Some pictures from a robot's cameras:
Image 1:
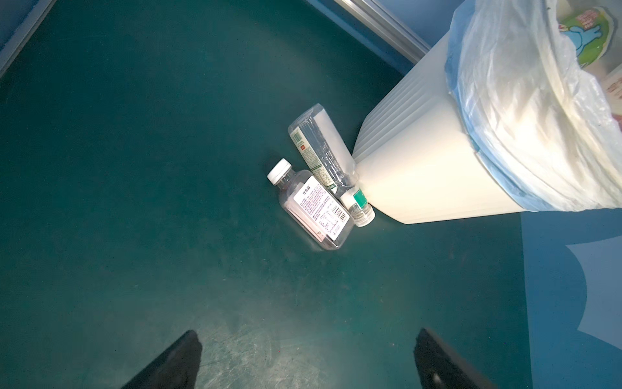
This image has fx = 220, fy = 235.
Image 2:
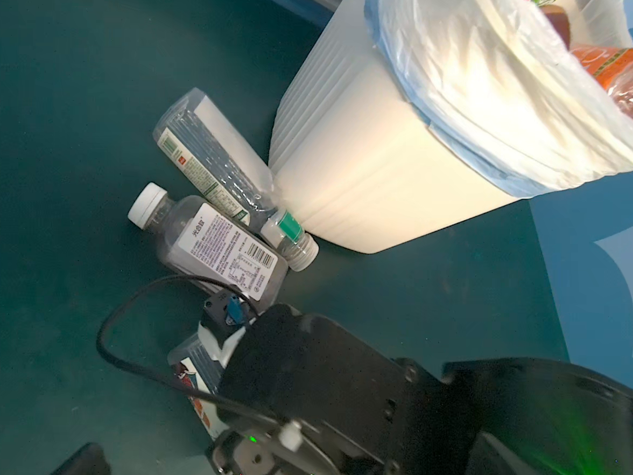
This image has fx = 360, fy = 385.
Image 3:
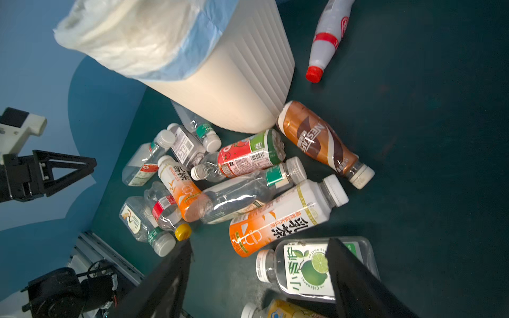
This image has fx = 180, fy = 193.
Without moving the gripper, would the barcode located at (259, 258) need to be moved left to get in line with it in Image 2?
no
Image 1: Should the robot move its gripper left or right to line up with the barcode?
right
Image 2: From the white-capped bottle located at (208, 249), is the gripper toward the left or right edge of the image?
right
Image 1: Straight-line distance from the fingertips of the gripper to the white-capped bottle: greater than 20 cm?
yes
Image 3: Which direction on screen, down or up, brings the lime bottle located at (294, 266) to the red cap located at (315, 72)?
up
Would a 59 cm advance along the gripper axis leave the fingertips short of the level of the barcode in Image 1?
no
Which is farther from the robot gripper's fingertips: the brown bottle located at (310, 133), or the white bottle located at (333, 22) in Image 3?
the white bottle
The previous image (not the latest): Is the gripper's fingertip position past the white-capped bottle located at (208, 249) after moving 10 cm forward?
no
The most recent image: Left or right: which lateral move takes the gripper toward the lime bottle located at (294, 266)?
right
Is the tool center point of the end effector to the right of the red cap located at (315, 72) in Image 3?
no
